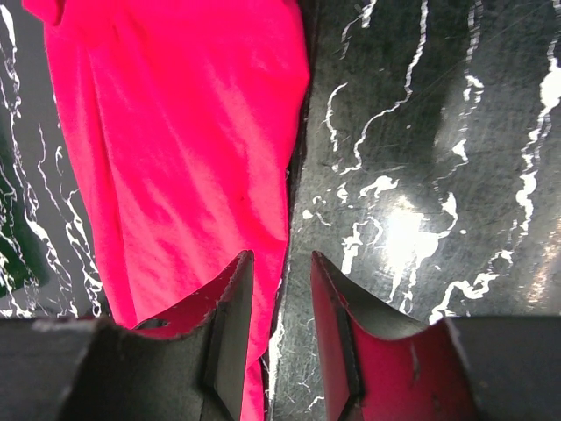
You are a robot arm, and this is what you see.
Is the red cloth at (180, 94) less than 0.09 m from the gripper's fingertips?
No.
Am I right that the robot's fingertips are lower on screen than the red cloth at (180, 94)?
Yes.
